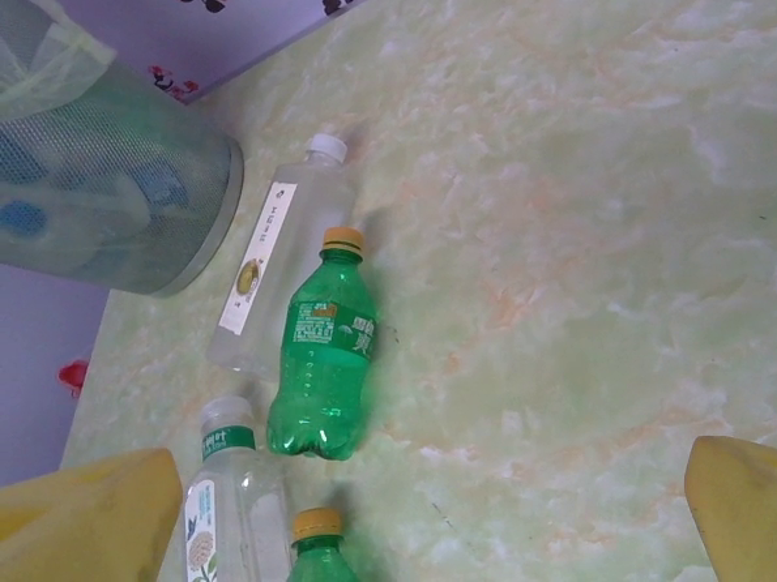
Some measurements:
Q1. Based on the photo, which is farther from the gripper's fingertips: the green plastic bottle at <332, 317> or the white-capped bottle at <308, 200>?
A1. the white-capped bottle

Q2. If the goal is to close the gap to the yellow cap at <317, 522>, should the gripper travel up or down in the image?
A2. down

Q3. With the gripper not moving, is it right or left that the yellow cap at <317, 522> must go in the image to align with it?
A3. right

